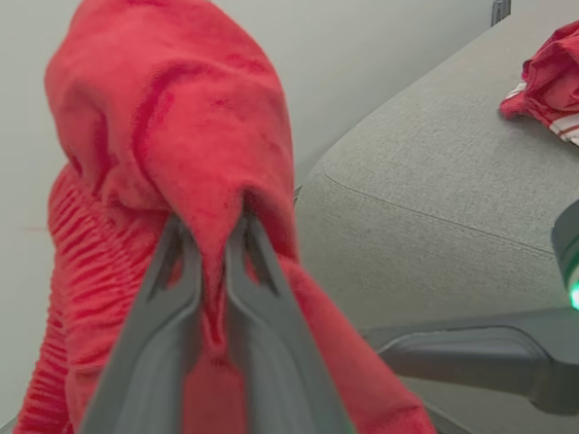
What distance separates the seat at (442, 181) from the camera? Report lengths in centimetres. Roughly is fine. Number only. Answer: 48
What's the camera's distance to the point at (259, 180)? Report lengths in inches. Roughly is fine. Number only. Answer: 4
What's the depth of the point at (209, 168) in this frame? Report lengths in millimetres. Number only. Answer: 93
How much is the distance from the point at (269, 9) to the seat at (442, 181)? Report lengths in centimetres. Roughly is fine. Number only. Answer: 45
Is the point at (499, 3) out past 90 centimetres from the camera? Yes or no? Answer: yes
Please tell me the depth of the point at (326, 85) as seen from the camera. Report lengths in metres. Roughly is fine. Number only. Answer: 0.96
